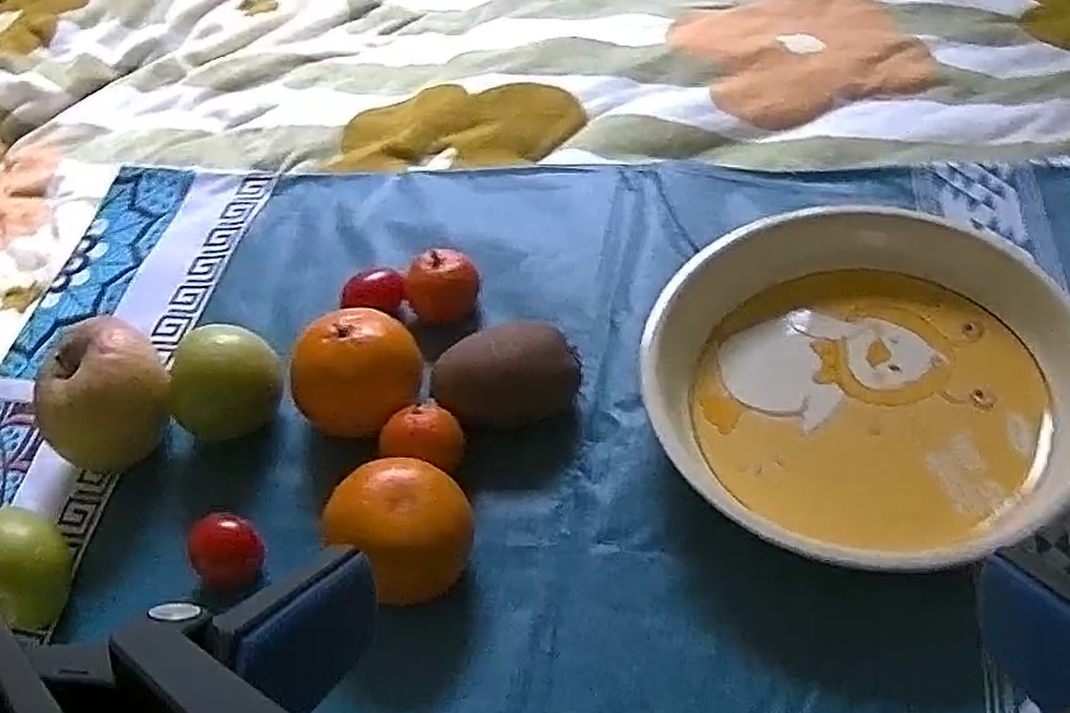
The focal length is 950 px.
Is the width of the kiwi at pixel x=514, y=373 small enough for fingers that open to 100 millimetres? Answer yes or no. Yes
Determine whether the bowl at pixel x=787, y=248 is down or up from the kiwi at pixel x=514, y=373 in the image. up
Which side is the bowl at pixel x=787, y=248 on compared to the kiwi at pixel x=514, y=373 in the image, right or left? right
